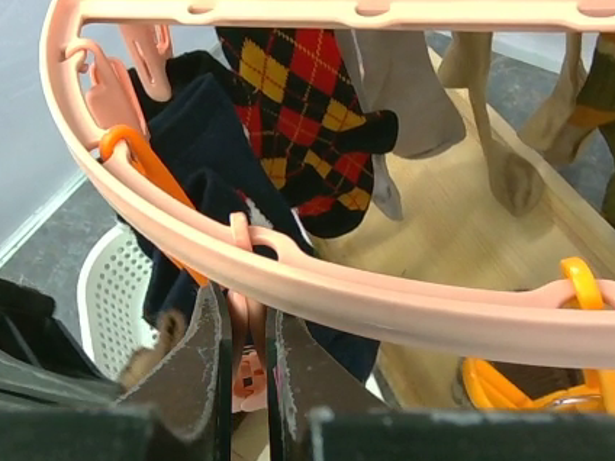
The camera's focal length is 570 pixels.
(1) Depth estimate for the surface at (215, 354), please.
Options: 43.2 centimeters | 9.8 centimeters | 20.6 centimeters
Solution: 9.8 centimeters
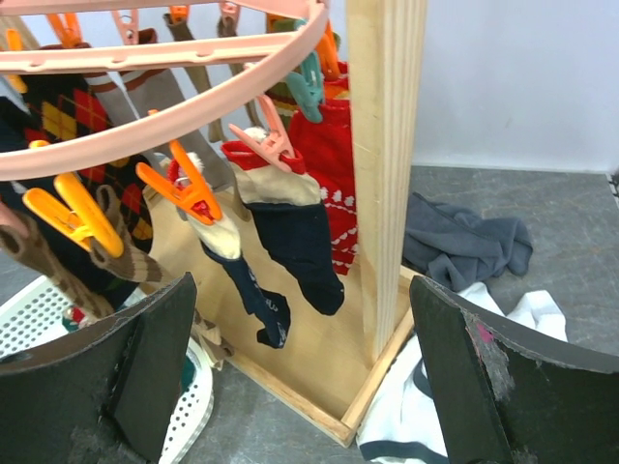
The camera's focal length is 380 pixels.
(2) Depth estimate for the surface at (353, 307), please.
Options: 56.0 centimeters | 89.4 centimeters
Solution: 56.0 centimeters
